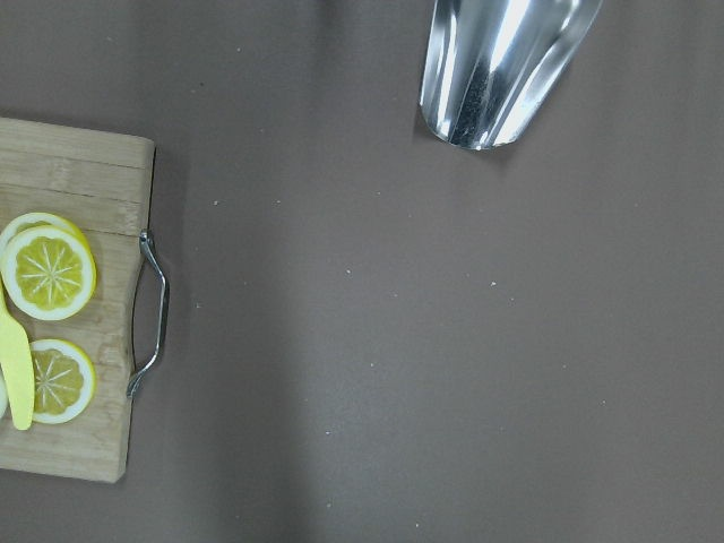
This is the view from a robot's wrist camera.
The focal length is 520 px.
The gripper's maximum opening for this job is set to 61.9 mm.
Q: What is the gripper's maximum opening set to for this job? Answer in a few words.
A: 61.9 mm
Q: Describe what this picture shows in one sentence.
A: A wooden board with a metal handle holds lemon slices and a yellow utensil at the left of a grey-brown surface, with a shiny metal scoop-like object at the top.
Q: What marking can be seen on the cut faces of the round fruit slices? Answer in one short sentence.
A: Pale lines radiate from the centre of each slice like spokes.
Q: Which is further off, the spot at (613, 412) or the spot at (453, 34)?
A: The spot at (613, 412)
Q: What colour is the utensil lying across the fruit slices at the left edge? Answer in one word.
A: Yellow
